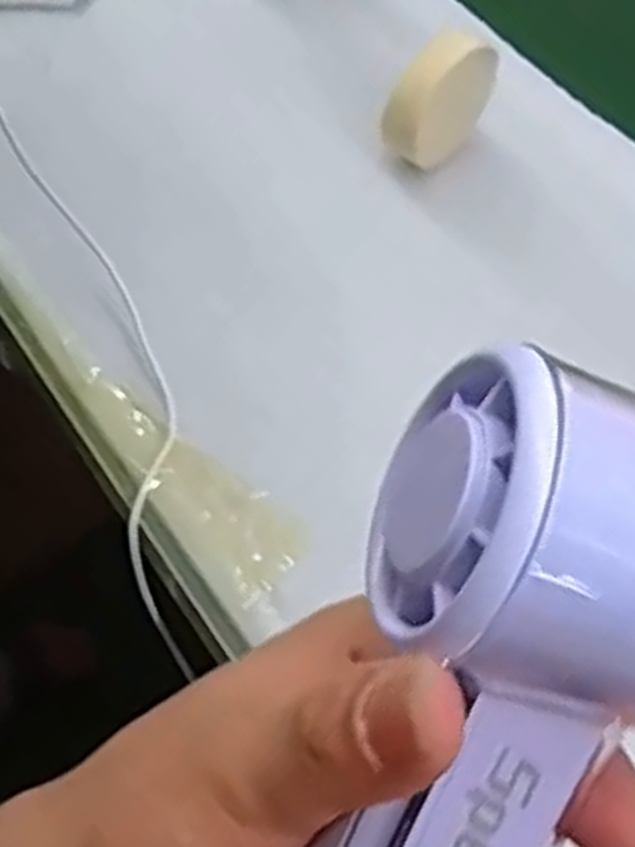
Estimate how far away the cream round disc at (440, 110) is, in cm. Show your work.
Opposite edges: (473, 34), (407, 167)
Physical size ≈ 7.2 cm
Apparent size = sqrt((473 - 407)^2 + (167 - 34)^2) = 148 px
Focal length ≈ 1070 px
Distance from the camera = focal length * physical size / apparent size = 1070 * 7.2 / 148 = 52.1 cm
